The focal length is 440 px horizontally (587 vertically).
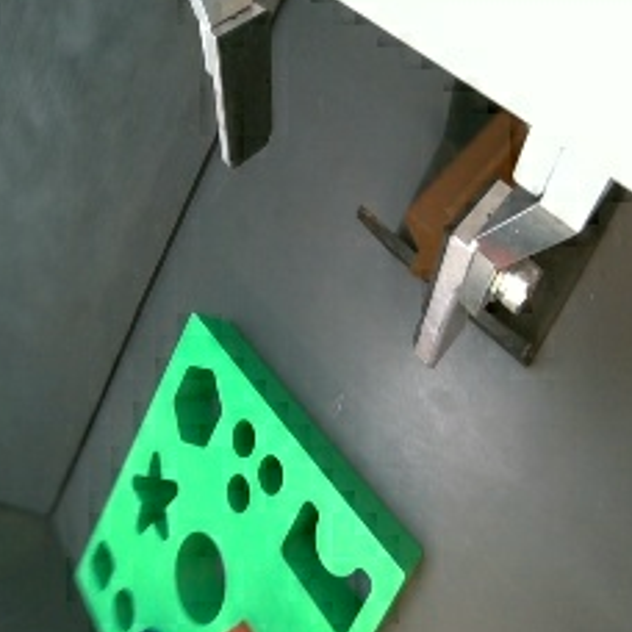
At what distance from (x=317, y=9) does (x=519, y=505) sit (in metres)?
0.360

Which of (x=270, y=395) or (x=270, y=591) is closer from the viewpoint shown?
(x=270, y=591)

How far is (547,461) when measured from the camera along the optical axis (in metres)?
0.288

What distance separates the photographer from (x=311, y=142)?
1.299 ft

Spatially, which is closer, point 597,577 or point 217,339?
point 597,577

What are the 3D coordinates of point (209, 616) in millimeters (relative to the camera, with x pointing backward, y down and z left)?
(-346, 183, 86)

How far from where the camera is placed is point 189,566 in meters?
0.366

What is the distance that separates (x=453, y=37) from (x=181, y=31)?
401mm

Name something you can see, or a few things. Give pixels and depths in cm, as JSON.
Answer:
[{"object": "board", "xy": [267, 425], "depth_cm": 32.8}]

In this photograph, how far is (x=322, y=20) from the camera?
15.90 inches

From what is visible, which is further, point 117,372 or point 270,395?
point 117,372

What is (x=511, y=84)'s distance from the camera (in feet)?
0.236

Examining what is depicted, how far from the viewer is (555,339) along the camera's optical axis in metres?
0.293

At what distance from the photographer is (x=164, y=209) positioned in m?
0.446

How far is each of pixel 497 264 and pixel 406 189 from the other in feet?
0.862

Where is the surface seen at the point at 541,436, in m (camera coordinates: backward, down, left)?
(-0.291, 0.060, -0.150)

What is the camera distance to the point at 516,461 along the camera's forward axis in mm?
296

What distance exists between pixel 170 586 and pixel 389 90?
0.360 m
